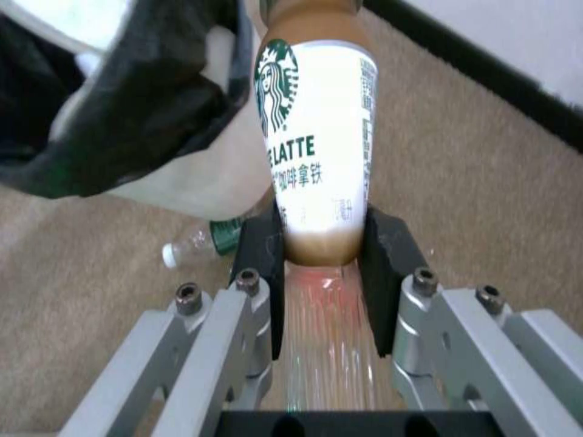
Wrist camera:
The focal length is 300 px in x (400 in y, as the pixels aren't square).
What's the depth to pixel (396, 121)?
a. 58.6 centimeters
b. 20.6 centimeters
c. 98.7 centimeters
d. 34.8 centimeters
a. 58.6 centimeters
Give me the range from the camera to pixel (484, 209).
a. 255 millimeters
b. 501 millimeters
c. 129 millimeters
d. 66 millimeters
b. 501 millimeters
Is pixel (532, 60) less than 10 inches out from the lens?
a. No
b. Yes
a. No
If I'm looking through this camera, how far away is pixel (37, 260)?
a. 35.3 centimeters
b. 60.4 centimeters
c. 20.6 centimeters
b. 60.4 centimeters
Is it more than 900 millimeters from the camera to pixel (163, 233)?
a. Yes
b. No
b. No
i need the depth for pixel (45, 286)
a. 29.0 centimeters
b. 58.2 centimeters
b. 58.2 centimeters
